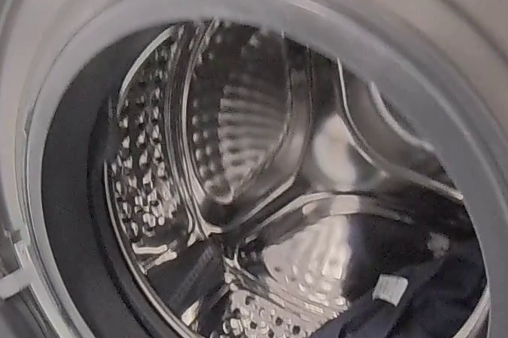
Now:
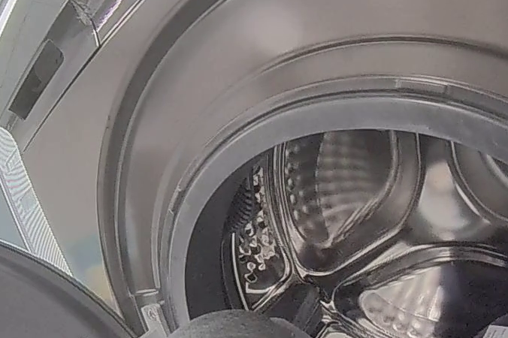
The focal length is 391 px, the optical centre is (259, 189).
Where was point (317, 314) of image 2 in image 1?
[218, 269]
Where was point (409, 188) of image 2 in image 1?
[301, 133]
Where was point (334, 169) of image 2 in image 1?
[231, 112]
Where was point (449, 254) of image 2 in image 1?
[345, 205]
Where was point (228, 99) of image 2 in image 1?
[73, 10]
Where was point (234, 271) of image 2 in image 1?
[109, 209]
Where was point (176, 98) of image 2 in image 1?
[32, 15]
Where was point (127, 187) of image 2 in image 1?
out of view
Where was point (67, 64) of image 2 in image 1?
out of view
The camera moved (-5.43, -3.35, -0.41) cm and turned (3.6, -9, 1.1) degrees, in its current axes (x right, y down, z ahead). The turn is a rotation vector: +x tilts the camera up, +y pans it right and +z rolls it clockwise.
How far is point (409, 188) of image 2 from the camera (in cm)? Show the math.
Match in image 1: (301, 133)
Lens distortion: small
Corrected for the turn = (301, 133) rotated by (-3.6, 9, -1.1) degrees = (363, 155)
Shift in x = 363 - 409 = -46 px
Pixels from centre = 363 - 259 = 104 px
Depth = (focal length · move right - pixels from centre · move ahead) / shift = (391 · (-5.43) - 104 · (-0.41)) / (-46) = (-2123.13 - (-42.64)) / (-46) = -2080.49 / (-46) = 45.2 cm
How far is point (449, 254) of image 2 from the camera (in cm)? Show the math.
Match in image 1: (345, 205)
Lens distortion: too large to triangulate
Estimated depth ≈ 44.7 cm
